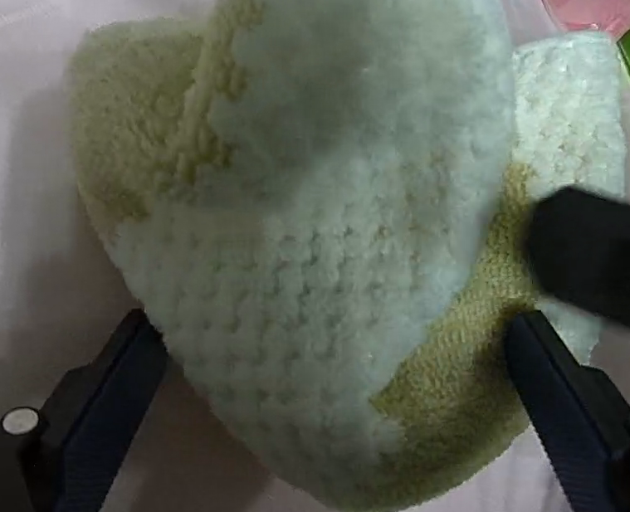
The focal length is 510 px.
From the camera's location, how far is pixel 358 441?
95 millimetres

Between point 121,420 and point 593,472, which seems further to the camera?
point 121,420

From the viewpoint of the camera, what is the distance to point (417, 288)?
0.092 m

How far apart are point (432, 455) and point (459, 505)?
64 mm

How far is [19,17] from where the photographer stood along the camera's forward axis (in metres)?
0.122

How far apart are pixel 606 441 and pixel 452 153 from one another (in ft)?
0.186

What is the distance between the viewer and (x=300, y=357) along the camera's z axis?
0.297 ft

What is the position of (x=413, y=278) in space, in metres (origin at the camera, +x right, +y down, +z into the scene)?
(0.018, 0.004, 0.091)

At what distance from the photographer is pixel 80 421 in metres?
0.076

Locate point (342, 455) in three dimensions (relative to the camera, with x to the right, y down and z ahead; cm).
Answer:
(0.5, 4.0, 9.6)

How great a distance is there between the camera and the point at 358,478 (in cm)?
9.8

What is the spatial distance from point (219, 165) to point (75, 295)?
5.8cm

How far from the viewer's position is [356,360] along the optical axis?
91mm

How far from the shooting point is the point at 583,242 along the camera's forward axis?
7.1 centimetres

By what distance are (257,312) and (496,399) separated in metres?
0.056

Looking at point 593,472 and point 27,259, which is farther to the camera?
point 27,259

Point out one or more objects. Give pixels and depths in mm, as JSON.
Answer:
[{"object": "pink tablecloth", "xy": [11, 221], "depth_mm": 114}]

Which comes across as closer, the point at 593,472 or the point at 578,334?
the point at 593,472
